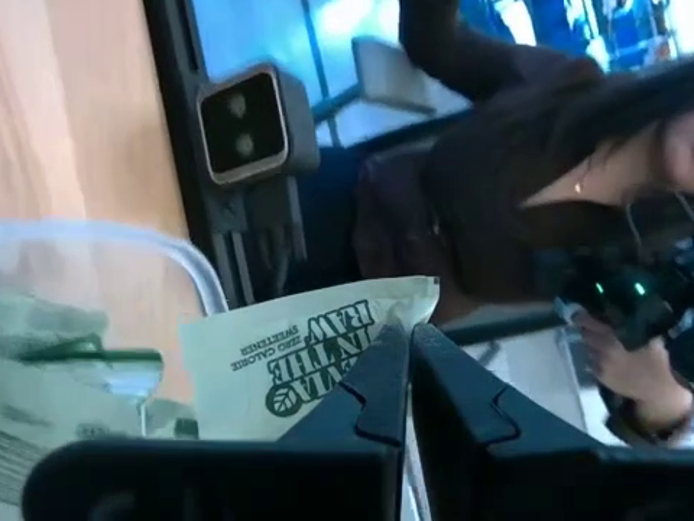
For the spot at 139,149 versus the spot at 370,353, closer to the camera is the spot at 370,353.
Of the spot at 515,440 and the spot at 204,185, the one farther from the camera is the spot at 204,185.
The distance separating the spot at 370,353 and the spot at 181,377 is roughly 131 mm.
